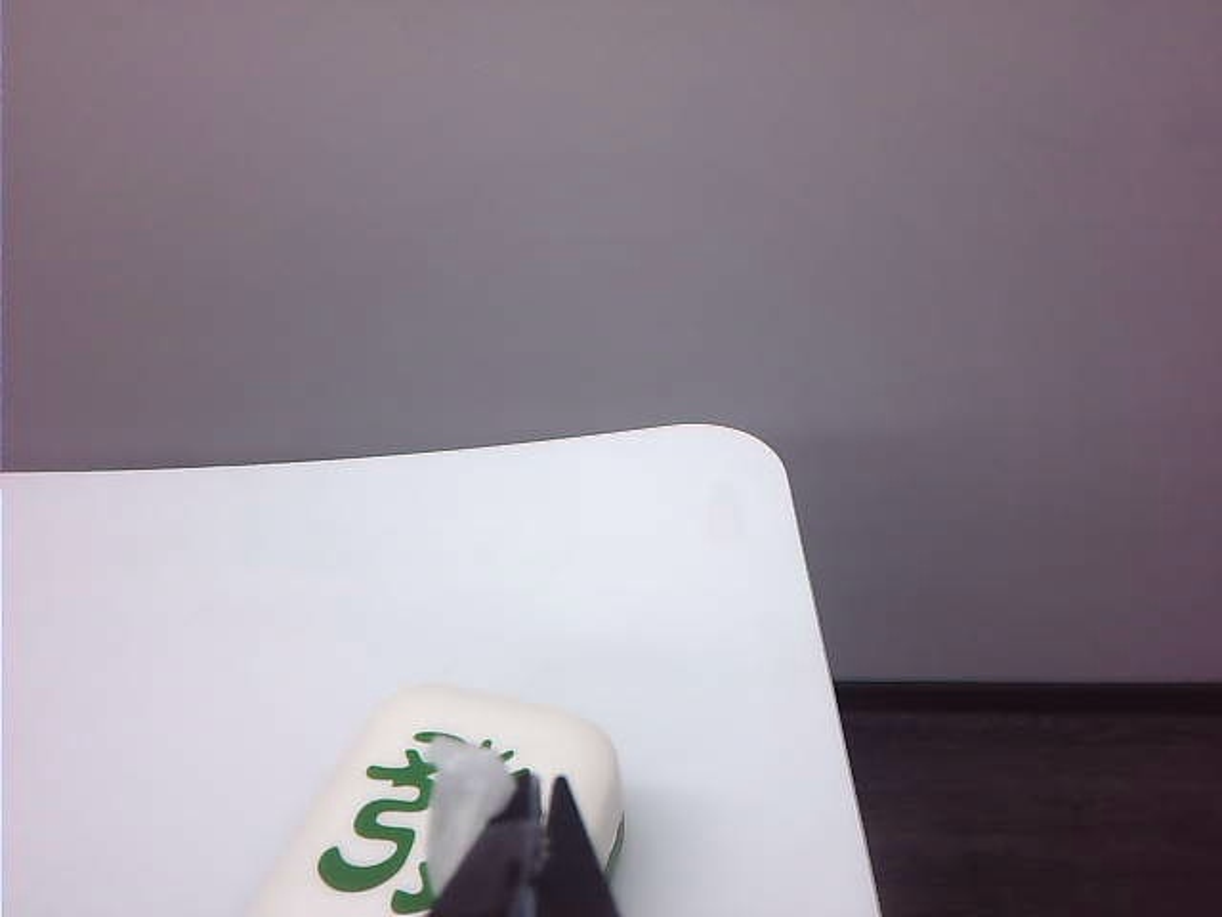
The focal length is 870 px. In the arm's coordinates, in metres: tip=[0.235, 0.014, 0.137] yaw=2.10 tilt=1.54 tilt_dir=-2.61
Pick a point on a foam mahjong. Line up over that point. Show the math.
Foam mahjong: pixel (392, 824)
Going straight down, the gripper lands: below the image
Offset right in the image ≈ -0.066 m
Offset up in the image ≈ 0.086 m
Image right, in the arm's axes = (cos(yaw), sin(yaw)) = (cos(2.10), sin(2.10)) = (-0.505, 0.863)
Image up, in the arm's axes = (-sin(yaw), cos(yaw)) = (-0.863, -0.505)
Move = offset right × image right + offset up × image up = -0.066 × (-0.505, 0.863) + 0.086 × (-0.863, -0.505) = (-0.041, -0.100) m
Target = tip + move = (0.235, 0.014) + (-0.041, -0.100) = (0.194, -0.086) m
Distance to move = √((-0.041)² + (-0.100)²) = 0.108 m
Already lined up (within 0.02 m)? 0.108 ≥ 0.02, so no
